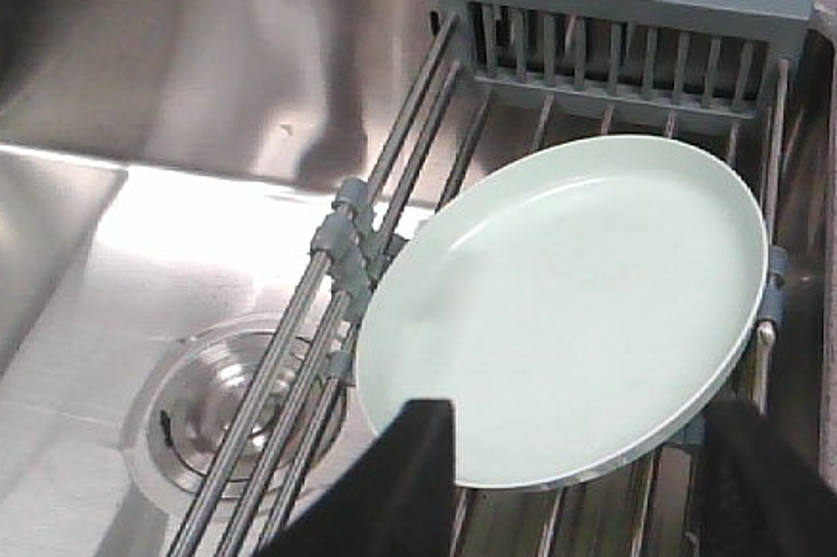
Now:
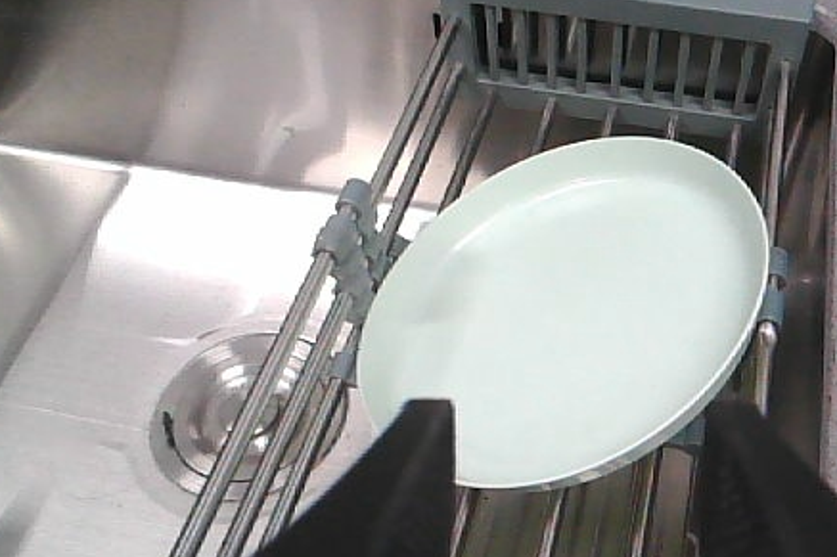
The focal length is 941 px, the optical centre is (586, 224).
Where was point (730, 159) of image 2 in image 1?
[729, 158]
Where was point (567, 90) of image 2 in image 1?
[566, 88]
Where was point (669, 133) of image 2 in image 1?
[667, 131]
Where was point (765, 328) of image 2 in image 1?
[764, 327]
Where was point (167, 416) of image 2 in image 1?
[165, 415]
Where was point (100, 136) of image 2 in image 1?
[97, 135]
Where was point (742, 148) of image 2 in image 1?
[740, 146]
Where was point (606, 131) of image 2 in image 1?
[604, 129]
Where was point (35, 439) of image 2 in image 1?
[32, 438]
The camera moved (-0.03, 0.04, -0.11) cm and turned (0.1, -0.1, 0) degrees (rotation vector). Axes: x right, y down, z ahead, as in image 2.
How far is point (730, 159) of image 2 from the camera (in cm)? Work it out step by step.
In image 1: (729, 158)
Lens distortion: small
With the camera's turn undone = (729, 158) rotated by (-0.1, 0.1, 0) degrees = (731, 160)
Shift in x = 731 - 730 = 1 px, too small to triangulate
Depth: about 47.3 cm
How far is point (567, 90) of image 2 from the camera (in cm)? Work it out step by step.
In image 1: (566, 88)
Lens distortion: small
With the camera's turn undone = (566, 88) rotated by (-0.1, 0.1, 0) degrees = (568, 90)
Shift in x = 568 - 567 = 1 px, too small to triangulate
Depth: about 49.2 cm
